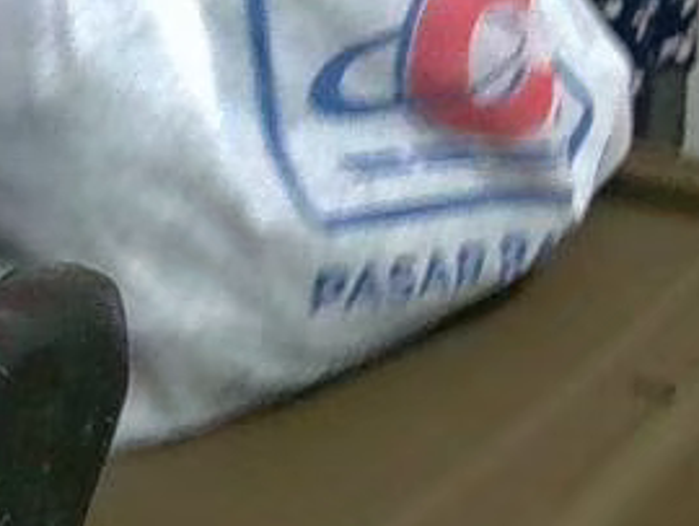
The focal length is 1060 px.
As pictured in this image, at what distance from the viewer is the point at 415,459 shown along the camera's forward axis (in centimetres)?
30.8

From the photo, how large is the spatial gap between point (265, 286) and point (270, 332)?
0.59 inches

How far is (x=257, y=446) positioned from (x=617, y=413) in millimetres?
108

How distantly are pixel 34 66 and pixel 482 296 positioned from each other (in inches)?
6.57

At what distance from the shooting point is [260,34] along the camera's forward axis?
298mm

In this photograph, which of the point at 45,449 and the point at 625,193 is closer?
the point at 45,449

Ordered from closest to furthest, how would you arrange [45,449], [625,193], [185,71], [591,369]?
[45,449] < [185,71] < [591,369] < [625,193]

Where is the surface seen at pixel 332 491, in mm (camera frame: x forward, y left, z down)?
(296, 4, 64)

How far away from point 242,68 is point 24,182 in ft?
0.22

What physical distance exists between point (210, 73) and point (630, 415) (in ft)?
0.51

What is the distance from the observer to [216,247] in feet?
0.95

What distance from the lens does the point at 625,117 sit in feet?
1.53

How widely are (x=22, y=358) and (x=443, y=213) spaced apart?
26.8cm

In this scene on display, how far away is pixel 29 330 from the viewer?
0.257 ft

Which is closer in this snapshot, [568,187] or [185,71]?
[185,71]

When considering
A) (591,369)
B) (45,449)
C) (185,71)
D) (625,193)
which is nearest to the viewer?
(45,449)

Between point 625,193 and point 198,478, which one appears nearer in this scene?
point 198,478

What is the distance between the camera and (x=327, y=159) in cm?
31.1

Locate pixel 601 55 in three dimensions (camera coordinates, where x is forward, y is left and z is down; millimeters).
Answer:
(442, -107, -88)

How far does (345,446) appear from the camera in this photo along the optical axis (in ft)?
1.03

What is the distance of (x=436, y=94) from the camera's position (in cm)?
32.8

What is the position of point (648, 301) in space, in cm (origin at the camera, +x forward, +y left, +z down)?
(38.6, -11.1, 1.4)

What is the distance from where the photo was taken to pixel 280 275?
11.74 inches
